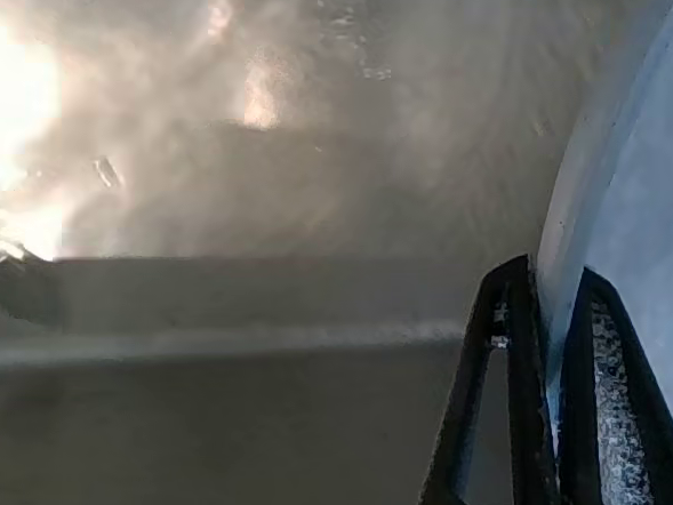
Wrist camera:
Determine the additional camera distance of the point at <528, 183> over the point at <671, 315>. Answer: Roughly 0.273 m.
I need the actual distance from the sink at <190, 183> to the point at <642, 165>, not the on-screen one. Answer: Roughly 0.260 m.
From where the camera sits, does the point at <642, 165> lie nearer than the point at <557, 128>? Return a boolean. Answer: True
